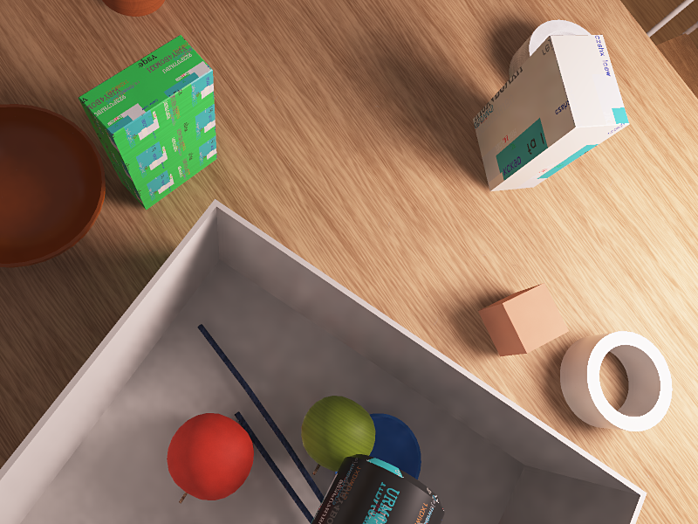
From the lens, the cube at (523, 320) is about 55 cm away.
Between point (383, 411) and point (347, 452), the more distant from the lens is point (383, 411).
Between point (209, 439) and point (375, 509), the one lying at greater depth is point (209, 439).
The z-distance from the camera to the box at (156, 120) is 41 cm.
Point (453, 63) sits 67 cm from the camera.
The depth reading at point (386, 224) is 60 cm.
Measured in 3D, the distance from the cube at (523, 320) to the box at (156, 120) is 40 cm.
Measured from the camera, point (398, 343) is 43 cm away.
